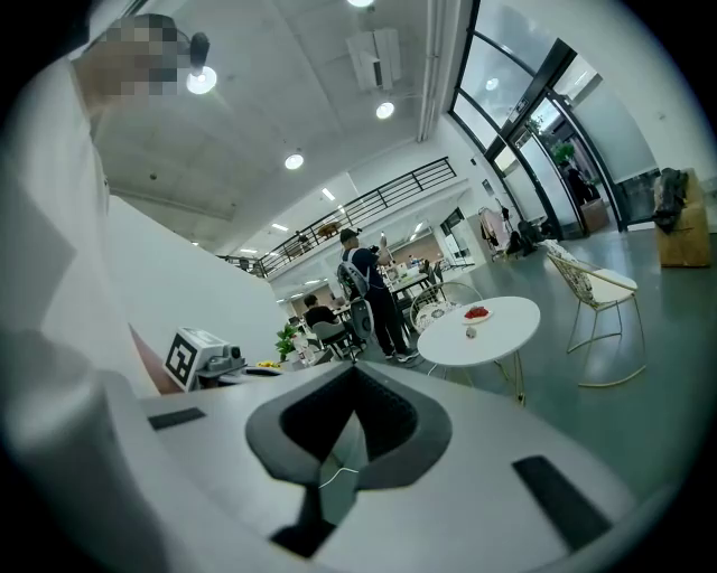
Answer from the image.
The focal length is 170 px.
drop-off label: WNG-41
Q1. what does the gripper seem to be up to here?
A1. it's not clear, the gripper is just being held up in an open office-like space with nothing obvious in its jaws.

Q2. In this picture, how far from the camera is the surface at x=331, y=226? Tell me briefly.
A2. Approximately 17.8 feet.

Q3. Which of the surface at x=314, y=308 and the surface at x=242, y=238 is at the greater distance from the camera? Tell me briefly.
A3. The surface at x=242, y=238.

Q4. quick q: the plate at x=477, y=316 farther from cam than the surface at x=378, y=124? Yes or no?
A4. No.

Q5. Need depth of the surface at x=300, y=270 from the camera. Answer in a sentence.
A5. I'd say 18.4 feet.

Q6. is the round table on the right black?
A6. no, it's white

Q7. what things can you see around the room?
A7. tables, chairs, people, a plant, a railing, ceiling lights

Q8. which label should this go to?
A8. WNG-41

